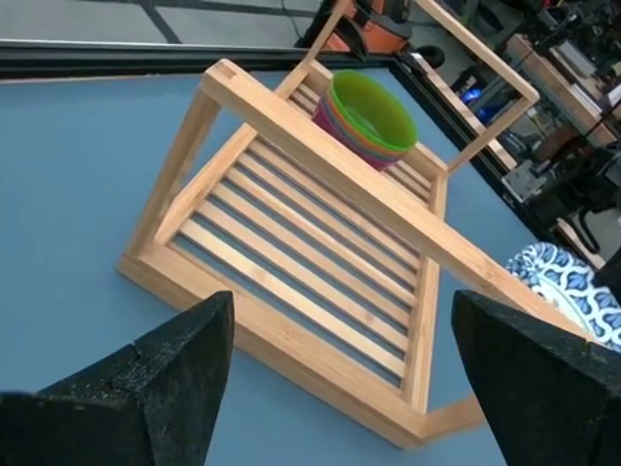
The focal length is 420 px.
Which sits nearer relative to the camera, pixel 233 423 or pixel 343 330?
pixel 233 423

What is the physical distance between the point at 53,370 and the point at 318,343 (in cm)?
16.1

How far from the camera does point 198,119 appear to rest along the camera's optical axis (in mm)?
184

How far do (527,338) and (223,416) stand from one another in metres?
0.223

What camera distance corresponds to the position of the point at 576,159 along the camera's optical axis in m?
0.638

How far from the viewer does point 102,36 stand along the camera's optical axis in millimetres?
1633

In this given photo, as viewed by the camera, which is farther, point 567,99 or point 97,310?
point 567,99

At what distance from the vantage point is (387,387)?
13.16 inches

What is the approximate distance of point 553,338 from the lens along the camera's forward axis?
77mm

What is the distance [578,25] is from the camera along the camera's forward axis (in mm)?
1800

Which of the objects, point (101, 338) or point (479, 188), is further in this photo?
point (479, 188)

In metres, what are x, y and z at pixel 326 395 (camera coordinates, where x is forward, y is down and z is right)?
(0.293, 0.114, 0.011)

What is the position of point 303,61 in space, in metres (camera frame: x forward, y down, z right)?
(0.530, -0.216, -0.009)

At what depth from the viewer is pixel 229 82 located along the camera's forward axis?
0.558 feet

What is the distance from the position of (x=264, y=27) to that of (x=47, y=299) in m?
2.480

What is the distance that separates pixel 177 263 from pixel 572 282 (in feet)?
1.669

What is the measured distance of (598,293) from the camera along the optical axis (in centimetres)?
53.5
